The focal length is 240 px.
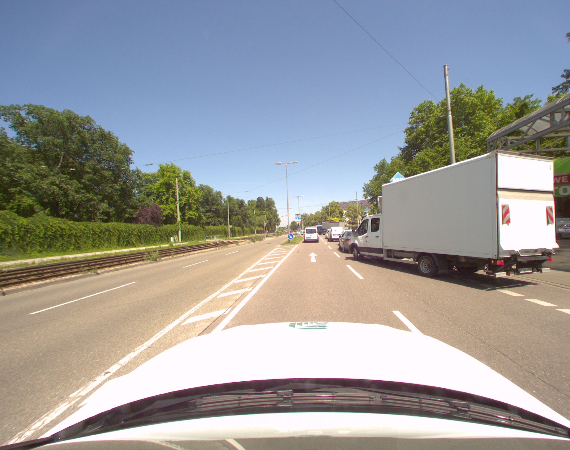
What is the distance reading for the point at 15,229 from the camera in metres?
19.3

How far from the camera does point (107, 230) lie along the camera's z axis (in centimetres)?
2740

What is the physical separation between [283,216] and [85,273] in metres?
66.6

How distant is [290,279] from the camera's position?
748 centimetres

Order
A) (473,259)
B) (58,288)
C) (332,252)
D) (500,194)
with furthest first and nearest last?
(332,252) → (58,288) → (473,259) → (500,194)

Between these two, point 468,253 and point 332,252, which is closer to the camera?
point 468,253

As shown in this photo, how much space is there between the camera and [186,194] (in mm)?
48098

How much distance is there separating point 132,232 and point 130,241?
1.11m

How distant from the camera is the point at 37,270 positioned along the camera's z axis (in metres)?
13.2

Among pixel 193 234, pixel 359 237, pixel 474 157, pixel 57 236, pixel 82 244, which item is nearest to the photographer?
pixel 474 157

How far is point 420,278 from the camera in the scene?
7.08m

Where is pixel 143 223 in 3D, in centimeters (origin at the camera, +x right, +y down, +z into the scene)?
(-1891, -13, 3484)

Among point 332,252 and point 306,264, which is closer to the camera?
point 306,264

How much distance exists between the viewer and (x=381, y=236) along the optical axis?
32.0 feet

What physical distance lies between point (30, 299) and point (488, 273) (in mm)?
11714

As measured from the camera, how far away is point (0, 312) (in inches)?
221

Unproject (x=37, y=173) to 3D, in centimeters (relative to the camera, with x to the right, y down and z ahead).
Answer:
(-2548, -529, 2789)

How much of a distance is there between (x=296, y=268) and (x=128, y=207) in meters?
37.7

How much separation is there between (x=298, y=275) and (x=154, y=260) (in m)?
10.4

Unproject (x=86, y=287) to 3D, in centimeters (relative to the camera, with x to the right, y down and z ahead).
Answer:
(-582, 185, 775)

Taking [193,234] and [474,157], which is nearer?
[474,157]

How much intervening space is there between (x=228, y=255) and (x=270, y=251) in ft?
10.0

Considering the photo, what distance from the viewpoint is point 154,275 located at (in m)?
9.62
